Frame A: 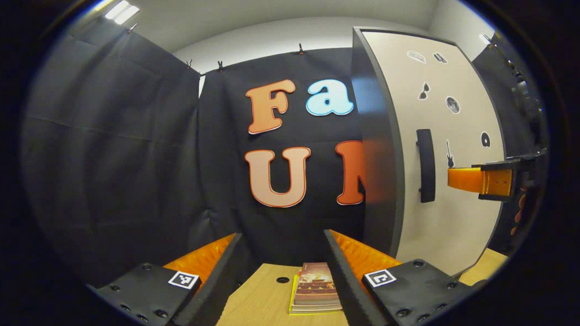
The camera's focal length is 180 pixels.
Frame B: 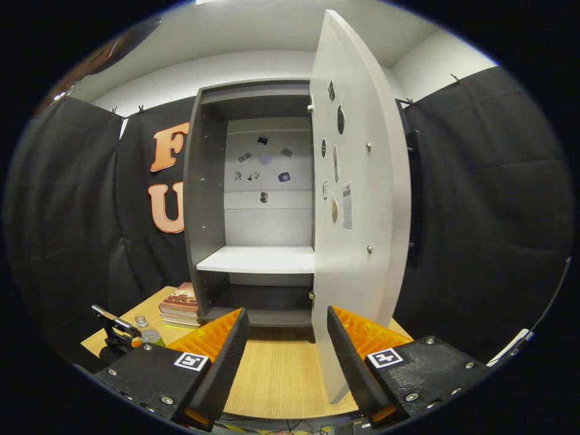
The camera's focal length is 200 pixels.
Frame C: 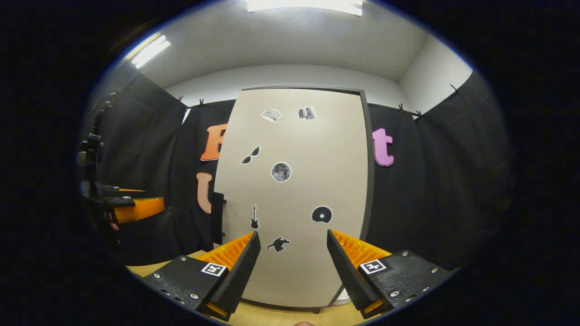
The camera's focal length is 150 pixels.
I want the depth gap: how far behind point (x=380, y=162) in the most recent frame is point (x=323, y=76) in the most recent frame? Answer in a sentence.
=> That's about 53.7 cm.
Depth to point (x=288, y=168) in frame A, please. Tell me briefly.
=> Looks like 80.2 cm.
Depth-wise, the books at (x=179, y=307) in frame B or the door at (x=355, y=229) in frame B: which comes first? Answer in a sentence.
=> That would be the door.
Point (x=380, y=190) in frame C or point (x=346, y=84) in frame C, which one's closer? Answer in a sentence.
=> The closer one is point (x=380, y=190) in frame C.
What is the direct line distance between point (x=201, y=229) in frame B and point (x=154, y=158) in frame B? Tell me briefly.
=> Roughly 76.1 cm in a straight line.
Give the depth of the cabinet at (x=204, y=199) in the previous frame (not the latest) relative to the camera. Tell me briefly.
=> 57.8 cm or so.
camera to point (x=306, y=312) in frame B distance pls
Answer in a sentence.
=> I'd say 55.7 cm.
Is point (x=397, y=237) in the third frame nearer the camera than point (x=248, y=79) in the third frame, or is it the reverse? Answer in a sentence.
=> Point (x=397, y=237) in the third frame is closest.
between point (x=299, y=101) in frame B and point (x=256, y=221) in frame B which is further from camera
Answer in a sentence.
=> Point (x=256, y=221) in frame B lies farther out.
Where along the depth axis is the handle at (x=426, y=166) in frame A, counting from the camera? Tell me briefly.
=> 23.9 cm.
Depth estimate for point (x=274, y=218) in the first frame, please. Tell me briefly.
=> Close to 80.8 cm.
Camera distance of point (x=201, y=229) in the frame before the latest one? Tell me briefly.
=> Looks like 55.0 cm.
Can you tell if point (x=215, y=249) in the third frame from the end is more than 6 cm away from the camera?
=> yep
